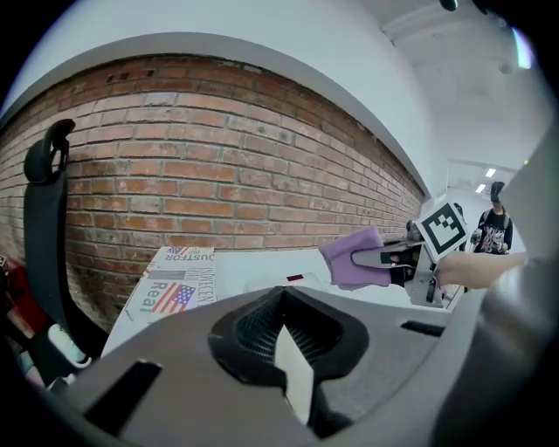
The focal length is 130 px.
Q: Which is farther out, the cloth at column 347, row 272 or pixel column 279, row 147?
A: pixel column 279, row 147
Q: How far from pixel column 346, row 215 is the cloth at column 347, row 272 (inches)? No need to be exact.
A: 21
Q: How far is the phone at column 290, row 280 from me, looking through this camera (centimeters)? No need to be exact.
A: 25
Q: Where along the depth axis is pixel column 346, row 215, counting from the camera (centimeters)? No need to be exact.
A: 69
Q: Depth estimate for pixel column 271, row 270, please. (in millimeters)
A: 407
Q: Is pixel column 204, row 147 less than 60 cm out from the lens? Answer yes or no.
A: Yes
